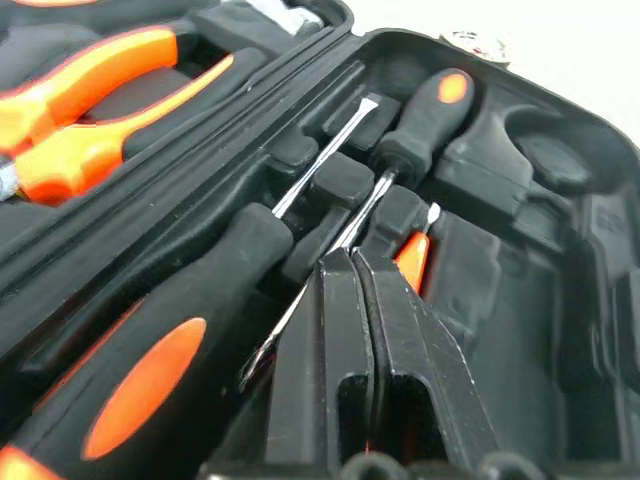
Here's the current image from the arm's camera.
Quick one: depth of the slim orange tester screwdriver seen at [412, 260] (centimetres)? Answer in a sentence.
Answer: It's roughly 11.8 centimeters from the lens.
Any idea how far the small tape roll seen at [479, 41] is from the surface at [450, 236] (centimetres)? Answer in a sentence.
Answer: It's about 15.1 centimeters.
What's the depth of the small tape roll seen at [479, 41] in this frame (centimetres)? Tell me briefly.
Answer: About 21.7 centimeters from the camera.
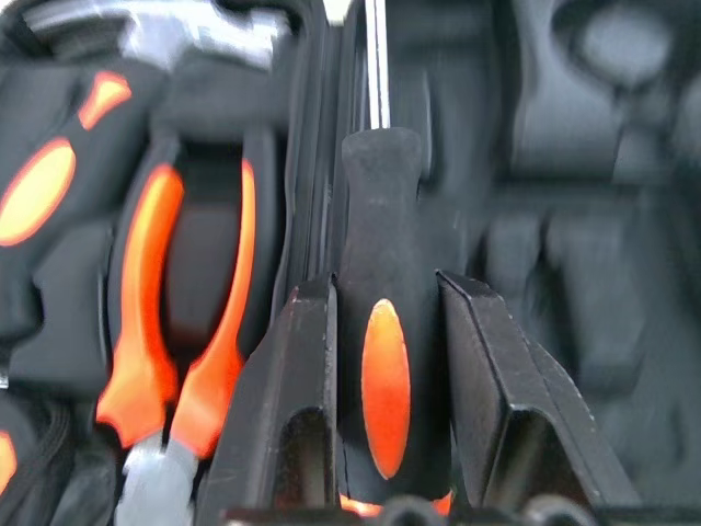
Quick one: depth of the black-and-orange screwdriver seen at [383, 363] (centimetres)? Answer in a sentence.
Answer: It's roughly 7.7 centimeters from the lens.
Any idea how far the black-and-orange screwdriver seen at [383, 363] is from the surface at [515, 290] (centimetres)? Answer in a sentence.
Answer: It's about 6.2 centimeters.
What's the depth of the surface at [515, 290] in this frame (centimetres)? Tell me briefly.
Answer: About 12.2 centimeters from the camera.
